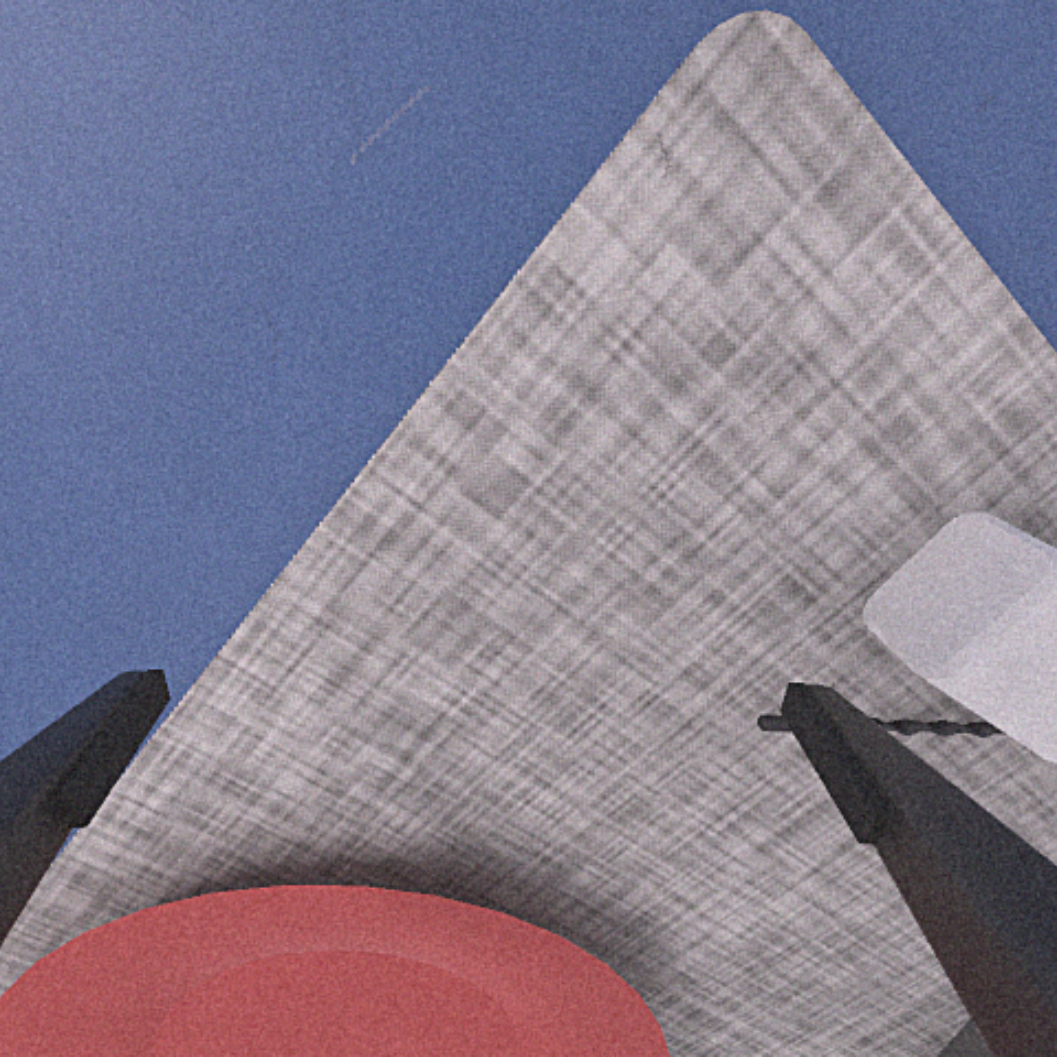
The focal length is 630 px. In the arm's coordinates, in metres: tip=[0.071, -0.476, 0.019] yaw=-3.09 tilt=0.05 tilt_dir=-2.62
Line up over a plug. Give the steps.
Plug: pixel (1025, 639)
Where the gripper would land: (469, 572)
Gap right in the image ≈ 0.095 m
Gap up in the image ≈ 0.001 m
Image right, in the arm's axes = (cos(yaw), sin(yaw)) = (cos(-3.09), sin(-3.09)) = (-0.999, -0.052)
Image up, in the arm's axes = (-sin(yaw), cos(yaw)) = (0.052, -0.999)
Move = gap right · image right + gap up · image up = 0.095 · (-0.999, -0.052) + 0.001 · (0.052, -0.999) = (-0.095, -0.006) m
Target = tip + move = (0.071, -0.476) + (-0.095, -0.006) = (-0.024, -0.482) m
Distance to move = √((-0.095)² + (-0.006)²) = 0.095 m
Lined up to begin with (within 0.02 m)? 0.095 ≥ 0.02, so no
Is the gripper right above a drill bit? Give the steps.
Drill bit: pixel (901, 727)
Where the gripper would land: (469, 572)
Gap right in the image ≈ 0.101 m
Gap up in the image ≈ -0.039 m
Image right, in the arm's axes = (cos(yaw), sin(yaw)) = (cos(-3.09), sin(-3.09)) = (-0.999, -0.052)
Image up, in the arm's axes = (-sin(yaw), cos(yaw)) = (0.052, -0.999)
Move = gap right · image right + gap up · image up = 0.101 · (-0.999, -0.052) + (-0.039) · (0.052, -0.999) = (-0.103, 0.034) m
Target = tip + move = (0.071, -0.476) + (-0.103, 0.034) = (-0.032, -0.442) m
Distance to move = √((-0.103)² + 0.034²) = 0.108 m
Lined up (within 0.02 m)? 0.108 ≥ 0.02, so no
